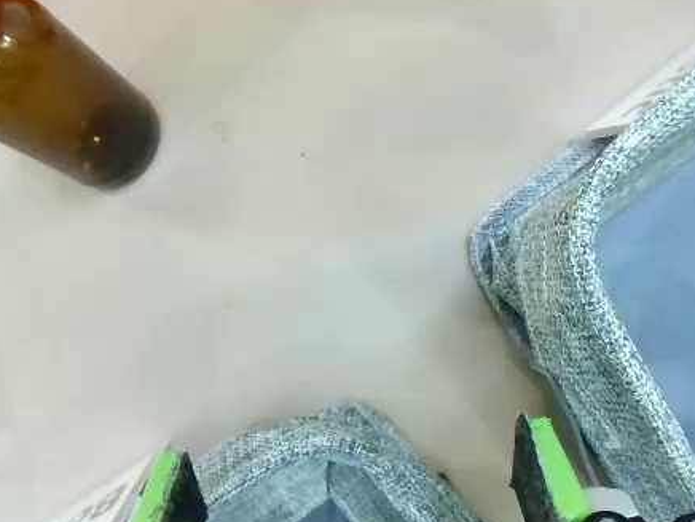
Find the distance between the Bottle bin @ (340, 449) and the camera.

6.6 in

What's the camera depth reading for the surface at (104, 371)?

10.3 in

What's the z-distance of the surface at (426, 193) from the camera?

10.0 in

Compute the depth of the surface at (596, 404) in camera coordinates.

6.0 in

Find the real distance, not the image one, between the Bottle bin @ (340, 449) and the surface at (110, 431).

5.8 in

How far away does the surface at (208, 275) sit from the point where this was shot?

10.3 in

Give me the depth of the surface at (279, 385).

9.8 in

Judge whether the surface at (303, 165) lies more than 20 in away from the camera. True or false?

false

